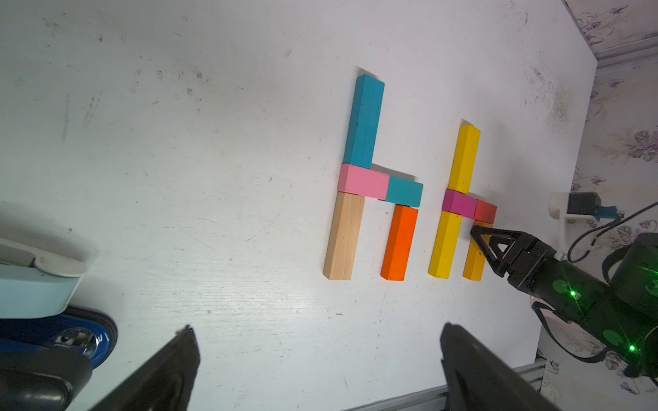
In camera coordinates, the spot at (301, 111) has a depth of 24.1 centimetres.
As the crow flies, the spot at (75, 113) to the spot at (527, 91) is 61.6 centimetres.
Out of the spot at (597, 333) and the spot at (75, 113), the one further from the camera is the spot at (597, 333).
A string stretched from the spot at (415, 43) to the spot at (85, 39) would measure 31.5 centimetres.
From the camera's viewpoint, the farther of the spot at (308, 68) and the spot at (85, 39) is the spot at (308, 68).
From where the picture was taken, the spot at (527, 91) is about 45.1 centimetres away.
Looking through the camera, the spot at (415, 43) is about 30.3 centimetres away.
